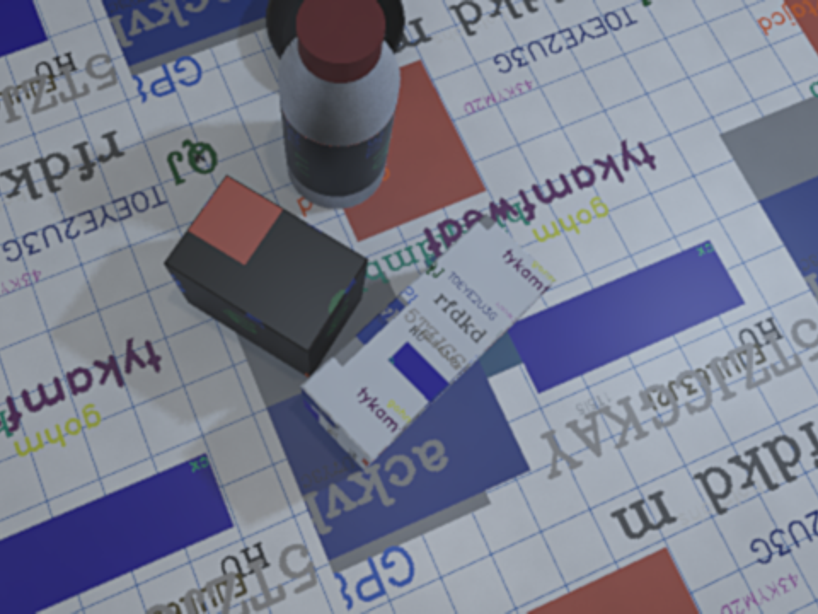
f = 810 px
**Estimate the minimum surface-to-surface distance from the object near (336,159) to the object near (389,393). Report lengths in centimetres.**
5.0

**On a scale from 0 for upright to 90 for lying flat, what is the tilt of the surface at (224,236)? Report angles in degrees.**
90

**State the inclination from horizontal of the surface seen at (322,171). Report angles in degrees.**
90

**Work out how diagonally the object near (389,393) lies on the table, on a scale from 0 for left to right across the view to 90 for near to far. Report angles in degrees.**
45

